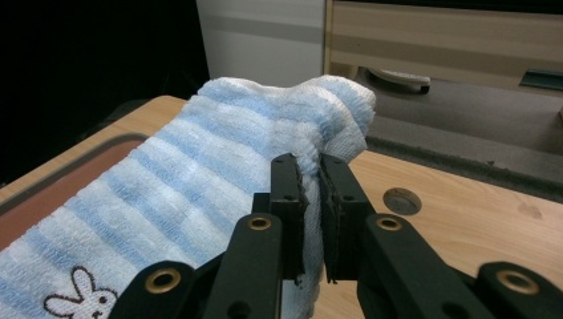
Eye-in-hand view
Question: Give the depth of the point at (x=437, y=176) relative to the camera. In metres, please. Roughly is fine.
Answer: 0.4 m.

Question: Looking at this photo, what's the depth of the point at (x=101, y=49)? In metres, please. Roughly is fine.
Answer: 1.4 m.

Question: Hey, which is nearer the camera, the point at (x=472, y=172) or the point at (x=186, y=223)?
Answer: The point at (x=186, y=223).

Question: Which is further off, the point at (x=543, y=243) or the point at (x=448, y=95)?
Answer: The point at (x=448, y=95).

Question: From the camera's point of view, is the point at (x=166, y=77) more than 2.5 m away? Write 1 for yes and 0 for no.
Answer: 0

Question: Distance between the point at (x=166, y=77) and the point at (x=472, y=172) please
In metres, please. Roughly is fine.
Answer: 1.5 m.

